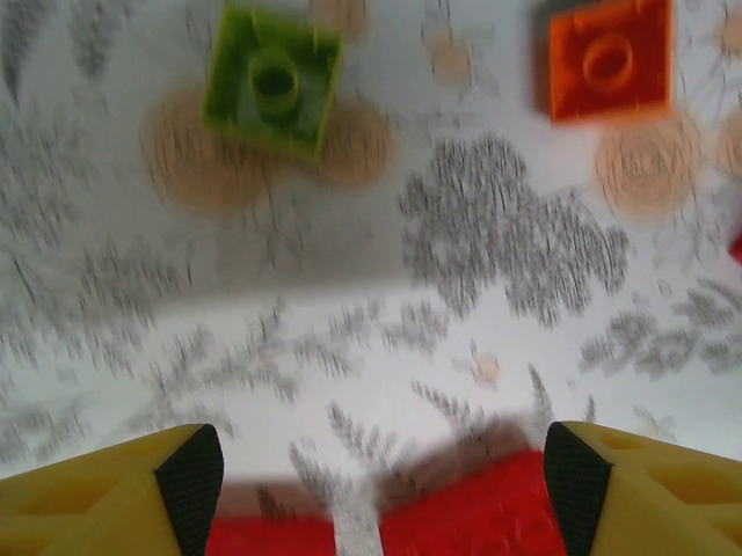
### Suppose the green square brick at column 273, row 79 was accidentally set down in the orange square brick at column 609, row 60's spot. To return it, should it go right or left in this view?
left

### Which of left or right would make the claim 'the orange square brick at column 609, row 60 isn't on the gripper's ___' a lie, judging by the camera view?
right

